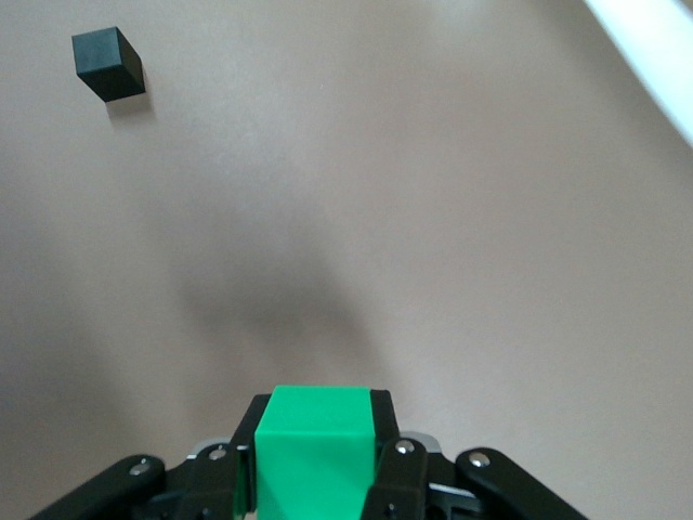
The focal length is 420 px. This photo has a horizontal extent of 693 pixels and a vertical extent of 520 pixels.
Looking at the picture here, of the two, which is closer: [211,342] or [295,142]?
[211,342]

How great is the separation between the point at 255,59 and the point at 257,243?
15.8 centimetres

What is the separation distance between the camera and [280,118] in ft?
1.086

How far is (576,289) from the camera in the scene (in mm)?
293

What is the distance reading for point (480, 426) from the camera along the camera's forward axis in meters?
0.276

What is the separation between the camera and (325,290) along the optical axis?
299mm

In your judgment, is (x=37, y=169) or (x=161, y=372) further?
(x=37, y=169)

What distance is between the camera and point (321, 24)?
349mm

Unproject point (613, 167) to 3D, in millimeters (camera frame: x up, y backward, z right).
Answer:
(71, -312, 198)

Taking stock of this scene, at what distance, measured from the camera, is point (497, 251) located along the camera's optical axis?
30.1 cm

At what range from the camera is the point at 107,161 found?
328 mm

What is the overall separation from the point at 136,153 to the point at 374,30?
216 millimetres

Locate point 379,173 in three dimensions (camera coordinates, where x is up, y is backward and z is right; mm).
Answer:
(66, -318, 23)

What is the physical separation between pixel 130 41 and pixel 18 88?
0.325ft

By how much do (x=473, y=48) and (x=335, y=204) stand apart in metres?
0.173

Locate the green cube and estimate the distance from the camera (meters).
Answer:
[316,451], 0.118 meters

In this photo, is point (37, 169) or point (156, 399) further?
point (37, 169)

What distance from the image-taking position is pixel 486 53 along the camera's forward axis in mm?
336
